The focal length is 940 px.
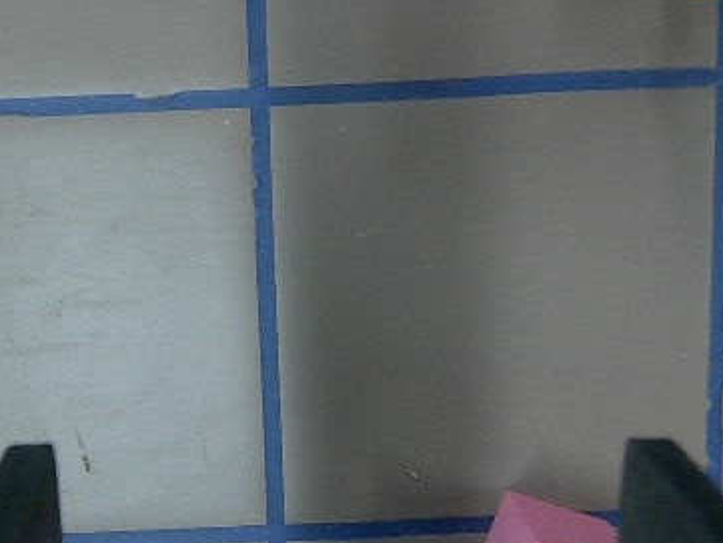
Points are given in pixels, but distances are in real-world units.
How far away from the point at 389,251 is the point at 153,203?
0.13m

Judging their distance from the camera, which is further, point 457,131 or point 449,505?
point 449,505

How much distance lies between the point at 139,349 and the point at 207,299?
0.04 meters

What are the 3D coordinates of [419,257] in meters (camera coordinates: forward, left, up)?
(0.495, -0.030, 0.008)

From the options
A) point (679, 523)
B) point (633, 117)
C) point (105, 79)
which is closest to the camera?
point (679, 523)

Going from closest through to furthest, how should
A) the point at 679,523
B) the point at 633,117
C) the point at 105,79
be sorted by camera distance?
the point at 679,523
the point at 105,79
the point at 633,117

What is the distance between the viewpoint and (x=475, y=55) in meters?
0.48

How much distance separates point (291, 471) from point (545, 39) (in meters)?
0.26

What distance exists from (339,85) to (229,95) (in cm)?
5.6

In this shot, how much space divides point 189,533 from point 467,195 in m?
0.24

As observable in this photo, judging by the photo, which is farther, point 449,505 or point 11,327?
point 449,505

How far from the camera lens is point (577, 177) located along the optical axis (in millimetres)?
496

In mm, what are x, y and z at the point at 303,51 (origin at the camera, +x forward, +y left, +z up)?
(470, 29, 112)

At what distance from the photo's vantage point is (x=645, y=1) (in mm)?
483

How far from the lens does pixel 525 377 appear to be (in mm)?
513

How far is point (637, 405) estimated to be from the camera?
0.52 metres

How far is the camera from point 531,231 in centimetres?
49.9

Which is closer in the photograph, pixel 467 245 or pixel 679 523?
pixel 679 523

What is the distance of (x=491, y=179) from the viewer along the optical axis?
49.2 centimetres

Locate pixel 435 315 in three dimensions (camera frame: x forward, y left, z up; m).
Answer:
(0.502, -0.039, -0.023)

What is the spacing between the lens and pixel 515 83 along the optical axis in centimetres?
48.3

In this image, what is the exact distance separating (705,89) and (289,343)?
9.88 inches

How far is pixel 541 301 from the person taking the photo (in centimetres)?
50.6
